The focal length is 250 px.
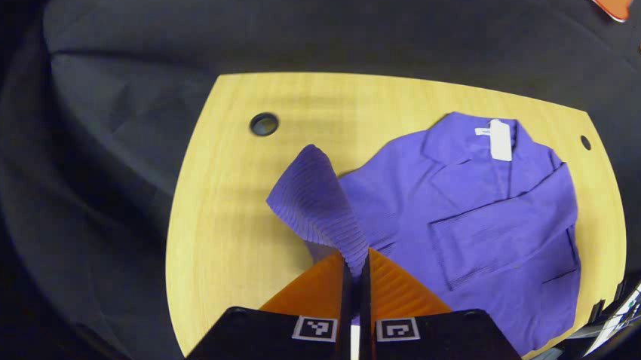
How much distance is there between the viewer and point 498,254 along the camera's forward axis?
1.063ft

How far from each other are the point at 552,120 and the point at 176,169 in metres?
1.16

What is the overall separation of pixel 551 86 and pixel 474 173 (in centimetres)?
38.6

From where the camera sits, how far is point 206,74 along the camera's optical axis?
443mm

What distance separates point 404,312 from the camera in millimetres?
74

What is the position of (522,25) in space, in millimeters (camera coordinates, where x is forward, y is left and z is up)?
(207, -324, 284)

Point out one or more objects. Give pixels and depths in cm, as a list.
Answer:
- purple garment [497, 228]: 34.5 cm
- wooden table [211, 236]: 38.7 cm

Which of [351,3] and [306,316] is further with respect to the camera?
[351,3]

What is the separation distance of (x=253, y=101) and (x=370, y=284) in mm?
490

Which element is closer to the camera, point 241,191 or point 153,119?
point 241,191

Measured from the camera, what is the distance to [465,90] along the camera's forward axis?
46.8cm

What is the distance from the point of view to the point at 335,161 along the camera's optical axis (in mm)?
428

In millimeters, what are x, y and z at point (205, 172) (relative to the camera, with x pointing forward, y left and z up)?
(432, 224, 13)

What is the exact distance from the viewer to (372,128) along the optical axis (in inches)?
17.72

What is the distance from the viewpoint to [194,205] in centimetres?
40.7

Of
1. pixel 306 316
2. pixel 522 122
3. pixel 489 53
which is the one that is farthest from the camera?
pixel 522 122

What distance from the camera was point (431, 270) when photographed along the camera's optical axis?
33.4 centimetres

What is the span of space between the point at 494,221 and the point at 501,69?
0.36m
